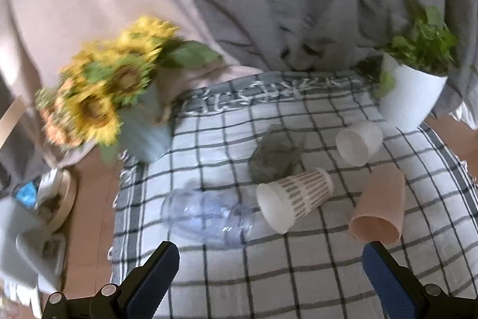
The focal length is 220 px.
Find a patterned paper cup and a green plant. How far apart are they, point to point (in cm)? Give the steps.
Patterned paper cup: pixel (288, 199), depth ~ 27.8 cm
Green plant: pixel (426, 49), depth ~ 29.9 cm
Offset in the image plane ~ 39.1 cm
Depth offset = 29.9 - 27.8 = 2.1 cm
Distance = sqrt(offset in the image plane**2 + depth offset**2) = sqrt(39.1**2 + 2.1**2) = 39.2 cm
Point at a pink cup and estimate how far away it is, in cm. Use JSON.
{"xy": [383, 182], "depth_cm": 28.8}
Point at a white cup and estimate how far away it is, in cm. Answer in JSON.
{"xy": [359, 141], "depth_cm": 34.2}
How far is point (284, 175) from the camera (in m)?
0.38
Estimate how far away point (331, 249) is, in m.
0.30
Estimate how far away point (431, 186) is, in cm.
34.0
